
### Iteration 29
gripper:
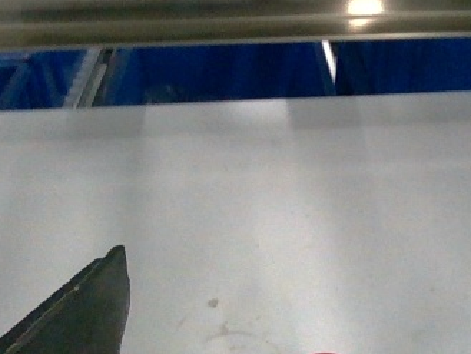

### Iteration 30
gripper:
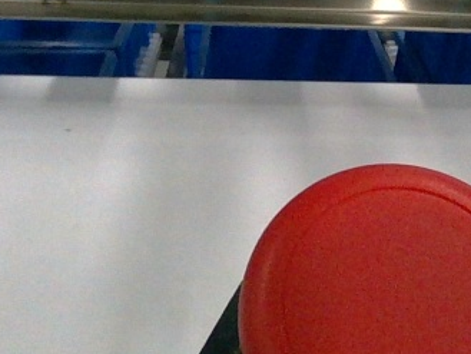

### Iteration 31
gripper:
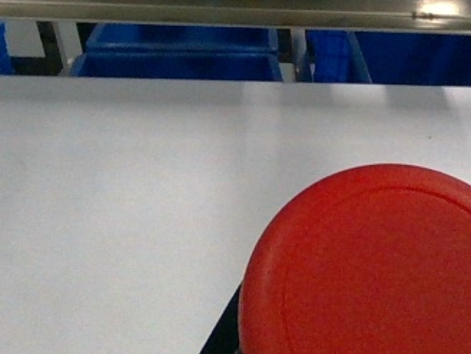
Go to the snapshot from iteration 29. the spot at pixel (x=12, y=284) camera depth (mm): 343
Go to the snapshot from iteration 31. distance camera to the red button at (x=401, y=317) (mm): 65
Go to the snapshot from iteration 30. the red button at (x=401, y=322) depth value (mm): 64
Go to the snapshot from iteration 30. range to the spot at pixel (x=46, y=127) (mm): 471
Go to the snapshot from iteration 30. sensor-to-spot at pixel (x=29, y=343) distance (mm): 346
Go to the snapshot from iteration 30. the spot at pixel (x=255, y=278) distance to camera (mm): 69
